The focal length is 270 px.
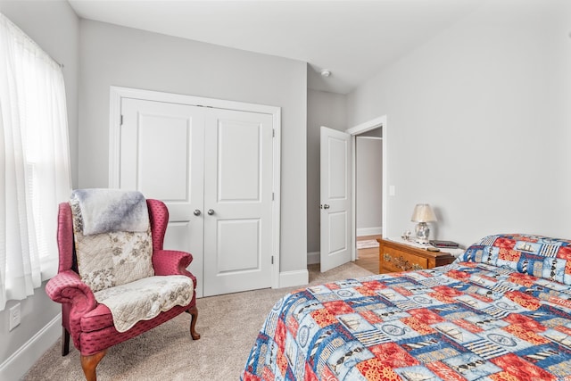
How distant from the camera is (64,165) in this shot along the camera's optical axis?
2012 mm

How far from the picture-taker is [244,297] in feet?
9.05

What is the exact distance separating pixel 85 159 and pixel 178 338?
1.74m

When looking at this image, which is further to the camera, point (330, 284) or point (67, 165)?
point (67, 165)

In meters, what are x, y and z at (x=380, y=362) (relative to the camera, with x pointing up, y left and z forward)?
(-0.49, -0.27, 0.77)

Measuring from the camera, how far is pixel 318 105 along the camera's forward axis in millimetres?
4051

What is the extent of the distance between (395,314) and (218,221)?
2084 mm

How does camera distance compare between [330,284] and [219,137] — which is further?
[219,137]

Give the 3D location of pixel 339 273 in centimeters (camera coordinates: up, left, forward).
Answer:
(-109, -71, 354)

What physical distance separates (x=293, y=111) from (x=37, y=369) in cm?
296

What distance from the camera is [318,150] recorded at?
13.2ft

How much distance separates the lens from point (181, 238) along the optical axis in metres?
2.67

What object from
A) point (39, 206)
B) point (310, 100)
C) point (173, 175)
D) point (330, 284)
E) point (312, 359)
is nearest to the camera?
point (312, 359)

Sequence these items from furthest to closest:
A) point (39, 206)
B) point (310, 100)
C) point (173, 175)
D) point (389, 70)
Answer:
point (310, 100)
point (389, 70)
point (173, 175)
point (39, 206)

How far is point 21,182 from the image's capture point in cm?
153

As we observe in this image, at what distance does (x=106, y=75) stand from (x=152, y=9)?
2.37ft

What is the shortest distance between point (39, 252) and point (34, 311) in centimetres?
38

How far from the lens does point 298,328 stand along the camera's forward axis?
1.08m

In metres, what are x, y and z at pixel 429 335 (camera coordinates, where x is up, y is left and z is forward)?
(-0.49, -0.49, 0.93)

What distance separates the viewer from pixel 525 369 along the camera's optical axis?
0.74m

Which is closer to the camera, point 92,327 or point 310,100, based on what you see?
point 92,327

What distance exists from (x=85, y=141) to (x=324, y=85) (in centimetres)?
296

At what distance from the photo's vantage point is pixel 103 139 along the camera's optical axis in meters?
2.45
